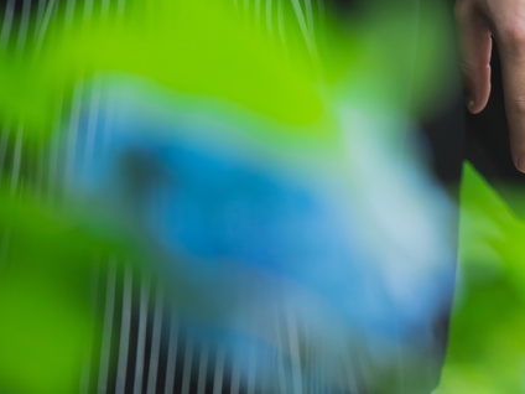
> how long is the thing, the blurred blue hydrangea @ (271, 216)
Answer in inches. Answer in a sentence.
From one end to the other, the blurred blue hydrangea @ (271, 216) is roughly 6.7 inches.
